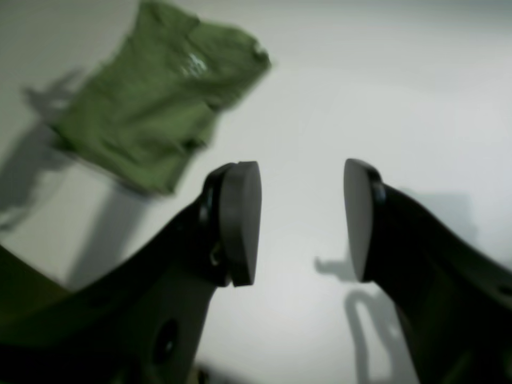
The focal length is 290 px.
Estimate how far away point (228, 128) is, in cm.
35.2
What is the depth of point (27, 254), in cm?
34.4
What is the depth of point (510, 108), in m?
0.323
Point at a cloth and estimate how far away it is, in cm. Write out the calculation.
Location: (188, 63)
Edge pixels: (109, 169), (212, 23)
Size in the image = √((212 - 109)² + (169 - 23)²) = 179 px
Actual size ≈ 21.5 cm
Depth = focal length · actual size / size in the image = 290 · 21.5 / 179 = 34.8 cm
